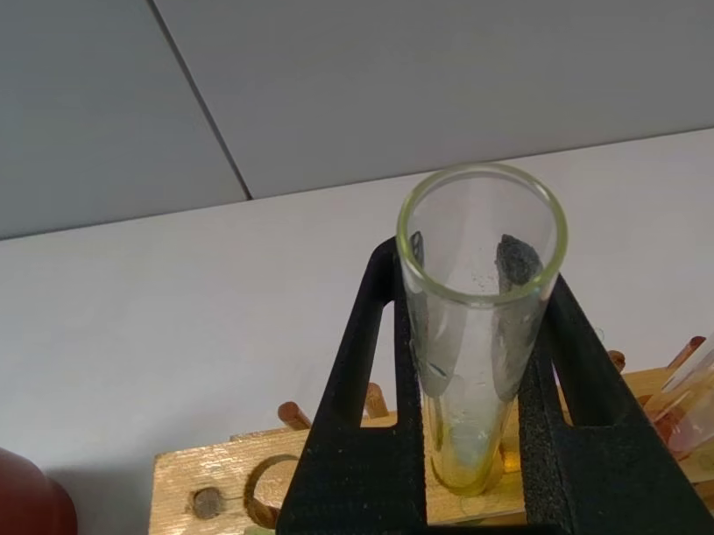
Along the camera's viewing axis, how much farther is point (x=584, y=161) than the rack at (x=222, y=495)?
about 0.169m
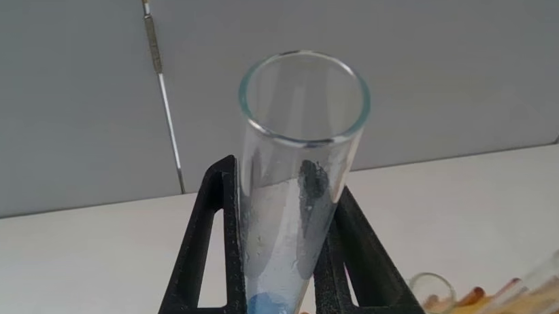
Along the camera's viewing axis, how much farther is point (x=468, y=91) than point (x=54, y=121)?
about 0.085m
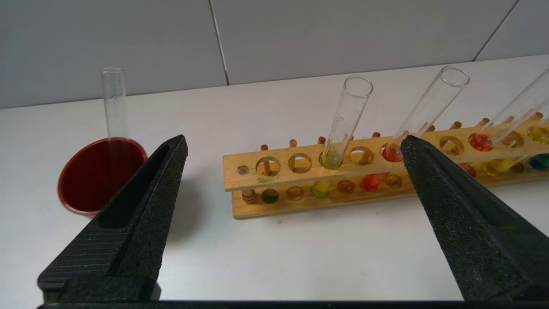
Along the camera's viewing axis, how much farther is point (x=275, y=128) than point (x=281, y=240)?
about 0.089m
